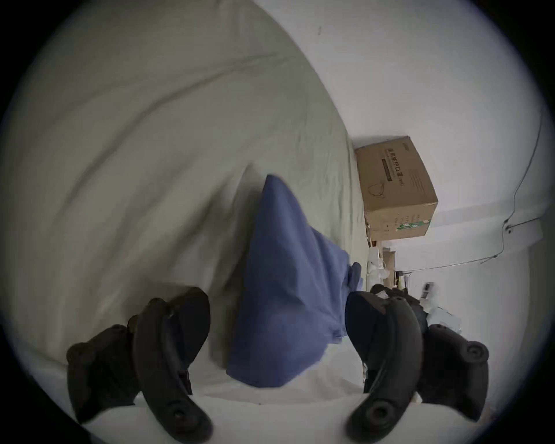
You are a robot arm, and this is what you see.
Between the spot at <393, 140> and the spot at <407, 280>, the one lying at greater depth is the spot at <407, 280>.
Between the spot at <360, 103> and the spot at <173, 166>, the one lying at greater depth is the spot at <360, 103>.
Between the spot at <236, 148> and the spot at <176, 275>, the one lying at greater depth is the spot at <236, 148>.
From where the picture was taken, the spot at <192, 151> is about 10.1 cm away.
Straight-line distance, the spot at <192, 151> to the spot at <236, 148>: 4.5 cm.
